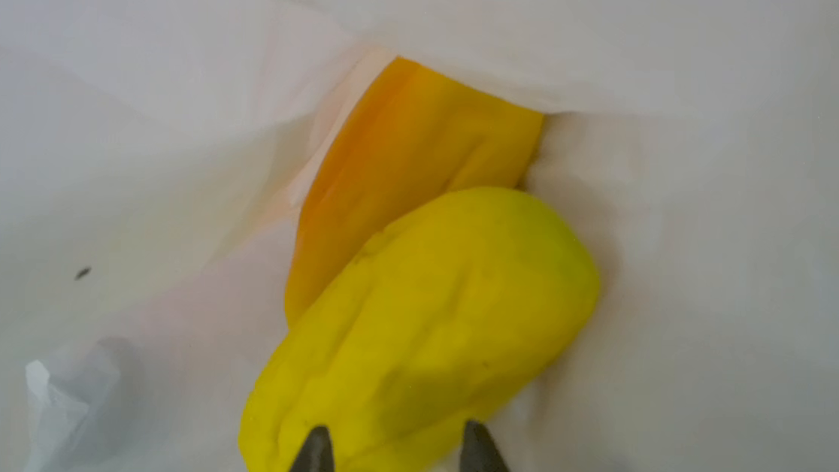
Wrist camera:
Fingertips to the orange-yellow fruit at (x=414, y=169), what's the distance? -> About 66 millimetres.
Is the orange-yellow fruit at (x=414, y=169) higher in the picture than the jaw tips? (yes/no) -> Yes.
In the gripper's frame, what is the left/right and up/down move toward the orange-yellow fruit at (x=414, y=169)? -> 7 millimetres right; 23 millimetres up.
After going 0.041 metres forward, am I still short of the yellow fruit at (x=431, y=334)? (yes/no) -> no
